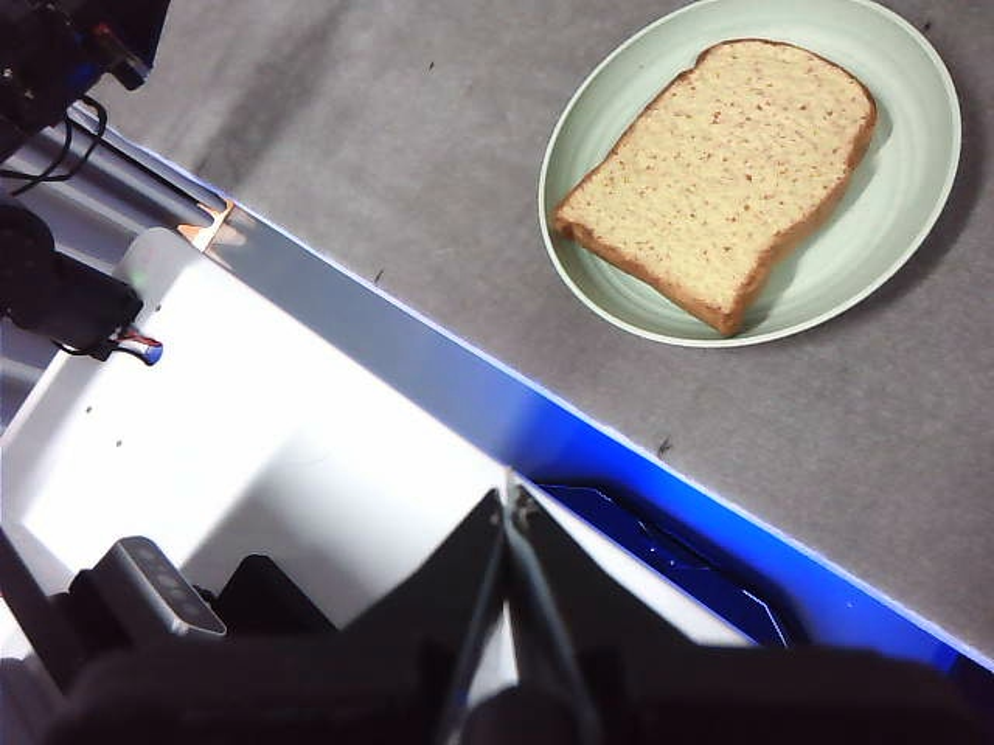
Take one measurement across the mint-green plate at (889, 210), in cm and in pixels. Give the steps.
True span ≈ 19.5 cm
Edges: (541, 173), (954, 173)
Span in the image = 954 − 541 = 413 px
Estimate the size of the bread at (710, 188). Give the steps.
True span ≈ 13.9 cm
Edges: (640, 278), (816, 54)
Span in the image = √((816 − 640)² + (278 − 54)²) = 285 px
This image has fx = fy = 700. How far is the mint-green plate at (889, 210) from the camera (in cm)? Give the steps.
Depth = focal length × true span / span in the image = 700 × 19.5 / 413 = 33.1 cm
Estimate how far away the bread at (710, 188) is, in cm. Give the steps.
Depth = focal length × true span / span in the image = 700 × 13.9 / 285 = 34.1 cm
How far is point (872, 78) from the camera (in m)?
0.343
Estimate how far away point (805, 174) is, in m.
0.326
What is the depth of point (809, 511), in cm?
30.7
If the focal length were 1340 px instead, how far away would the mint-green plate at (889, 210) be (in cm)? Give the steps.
Depth = focal length × true span / span in the image = 1340 × 19.5 / 413 = 63.3 cm
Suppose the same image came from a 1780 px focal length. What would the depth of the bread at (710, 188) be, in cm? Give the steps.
Depth = focal length × true span / span in the image = 1780 × 13.9 / 285 = 86.8 cm
